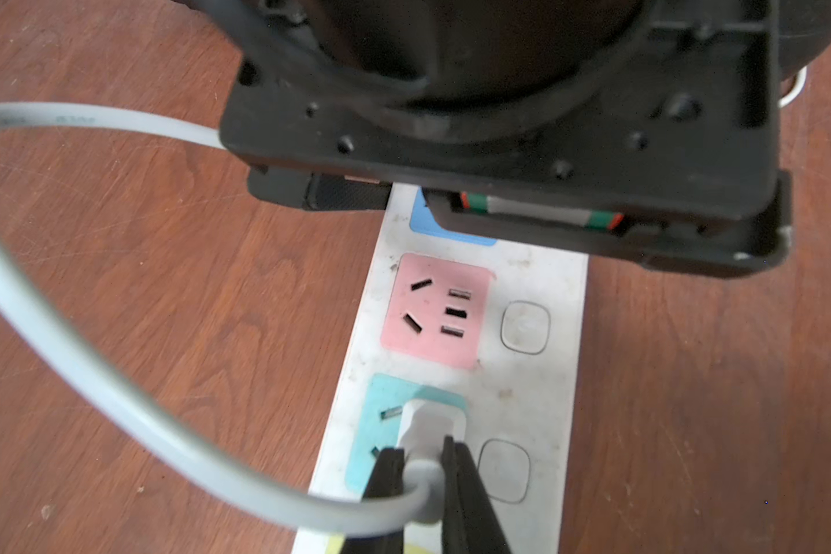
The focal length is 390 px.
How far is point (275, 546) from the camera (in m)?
0.148
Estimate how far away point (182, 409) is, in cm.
17.3
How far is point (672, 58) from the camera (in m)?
0.067
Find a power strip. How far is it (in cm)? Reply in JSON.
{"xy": [515, 395], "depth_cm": 12.4}
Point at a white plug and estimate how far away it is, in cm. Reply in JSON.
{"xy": [423, 453], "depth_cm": 8.7}
